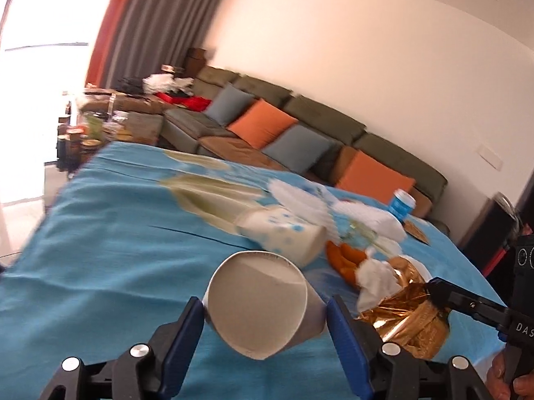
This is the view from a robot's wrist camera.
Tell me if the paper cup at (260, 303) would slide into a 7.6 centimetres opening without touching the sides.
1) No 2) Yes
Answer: 2) Yes
